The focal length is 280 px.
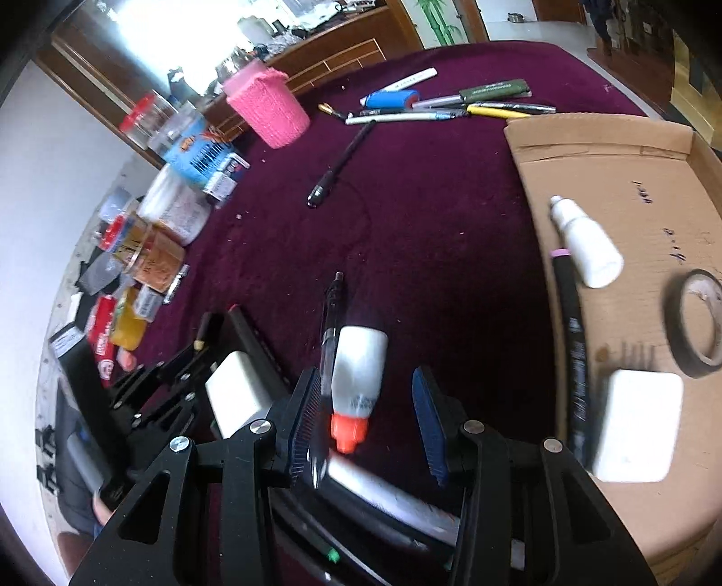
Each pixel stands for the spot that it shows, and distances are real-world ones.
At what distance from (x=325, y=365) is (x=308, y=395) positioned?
0.062m

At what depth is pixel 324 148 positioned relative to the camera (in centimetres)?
30.0

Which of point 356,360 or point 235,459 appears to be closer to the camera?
point 235,459

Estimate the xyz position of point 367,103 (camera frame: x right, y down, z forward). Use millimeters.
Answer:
(5, -261, 290)

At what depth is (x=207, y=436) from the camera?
0.654ft

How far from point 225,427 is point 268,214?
22.5 cm

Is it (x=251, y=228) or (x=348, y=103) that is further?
(x=348, y=103)

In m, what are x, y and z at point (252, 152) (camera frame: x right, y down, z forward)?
(-0.193, -0.266, 0.405)

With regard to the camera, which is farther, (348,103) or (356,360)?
(348,103)

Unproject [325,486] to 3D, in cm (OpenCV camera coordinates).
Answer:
(-2.1, 10.1, 12.8)

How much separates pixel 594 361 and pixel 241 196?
1.373 feet

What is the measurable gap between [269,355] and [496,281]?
0.162 metres

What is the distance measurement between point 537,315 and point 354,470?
13.1 cm

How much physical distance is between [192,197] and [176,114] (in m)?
0.147

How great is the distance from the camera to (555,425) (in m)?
0.104

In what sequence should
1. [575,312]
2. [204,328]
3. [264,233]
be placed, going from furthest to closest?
1. [264,233]
2. [204,328]
3. [575,312]

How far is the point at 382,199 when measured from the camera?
0.716ft

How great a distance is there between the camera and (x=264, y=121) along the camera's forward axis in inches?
12.15

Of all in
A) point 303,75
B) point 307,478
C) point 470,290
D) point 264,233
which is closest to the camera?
point 307,478

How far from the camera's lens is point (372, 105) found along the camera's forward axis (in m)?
0.285

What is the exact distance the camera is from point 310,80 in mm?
778

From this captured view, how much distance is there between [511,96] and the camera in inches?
7.81

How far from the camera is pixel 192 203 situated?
345mm
